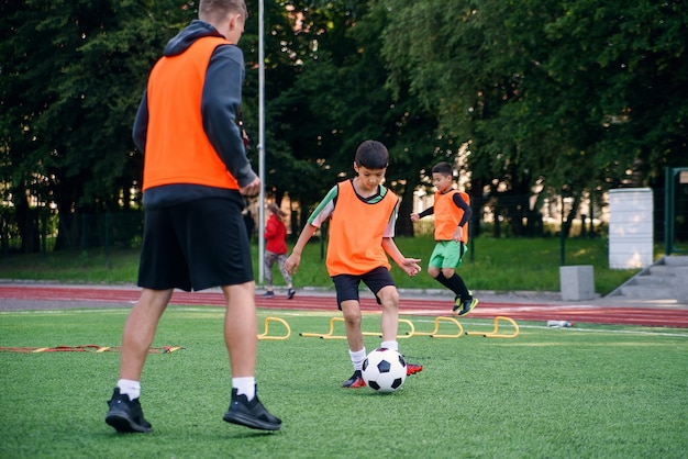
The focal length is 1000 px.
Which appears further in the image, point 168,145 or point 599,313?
point 599,313

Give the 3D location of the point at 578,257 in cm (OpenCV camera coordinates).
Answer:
(615, 73, 2633)

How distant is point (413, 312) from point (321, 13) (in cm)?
3206

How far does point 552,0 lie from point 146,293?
25.3m

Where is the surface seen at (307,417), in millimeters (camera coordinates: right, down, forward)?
(-201, 1031, 5496)

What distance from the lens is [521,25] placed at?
29.9 metres

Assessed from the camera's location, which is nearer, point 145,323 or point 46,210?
point 145,323

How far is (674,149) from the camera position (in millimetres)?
29875

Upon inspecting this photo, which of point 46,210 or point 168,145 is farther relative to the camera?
point 46,210

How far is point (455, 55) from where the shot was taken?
35.8 metres

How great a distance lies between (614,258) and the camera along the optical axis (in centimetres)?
2566

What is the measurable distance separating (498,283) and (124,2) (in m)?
20.4

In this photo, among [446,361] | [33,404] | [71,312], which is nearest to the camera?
[33,404]

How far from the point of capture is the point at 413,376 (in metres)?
7.61

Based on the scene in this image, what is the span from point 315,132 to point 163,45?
9.55 m

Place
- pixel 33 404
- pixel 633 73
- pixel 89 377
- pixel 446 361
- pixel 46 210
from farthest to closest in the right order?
pixel 46 210
pixel 633 73
pixel 446 361
pixel 89 377
pixel 33 404

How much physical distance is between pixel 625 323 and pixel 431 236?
17069 mm

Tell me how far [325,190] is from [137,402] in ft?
133

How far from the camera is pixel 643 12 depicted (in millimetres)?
25516

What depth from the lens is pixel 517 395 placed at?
21.1 ft

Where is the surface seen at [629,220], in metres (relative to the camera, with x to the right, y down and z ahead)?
(7.15, -0.23, 25.19)

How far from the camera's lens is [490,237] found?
27688 millimetres

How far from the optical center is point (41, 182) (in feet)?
141
